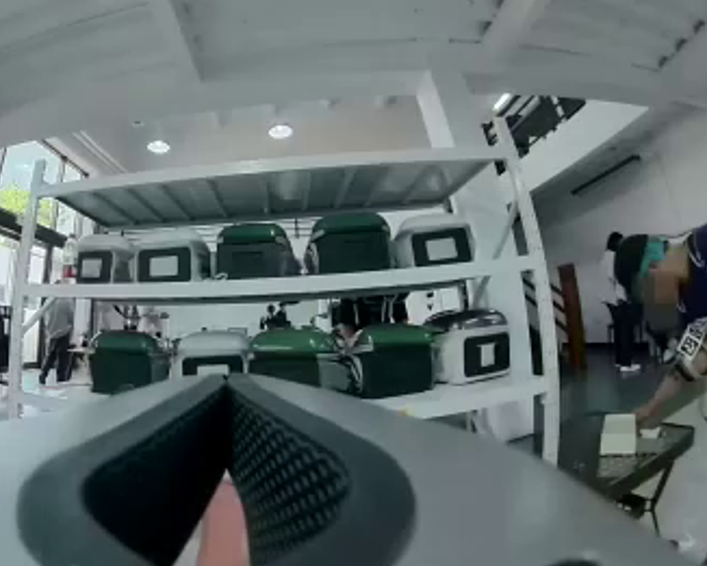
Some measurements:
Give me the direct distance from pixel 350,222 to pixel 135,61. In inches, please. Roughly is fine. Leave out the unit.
65

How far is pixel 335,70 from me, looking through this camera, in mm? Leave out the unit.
1629

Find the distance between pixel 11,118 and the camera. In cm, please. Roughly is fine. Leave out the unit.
126

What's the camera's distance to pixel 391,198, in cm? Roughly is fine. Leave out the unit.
154

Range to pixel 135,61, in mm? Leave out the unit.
1347

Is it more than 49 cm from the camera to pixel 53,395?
Yes.

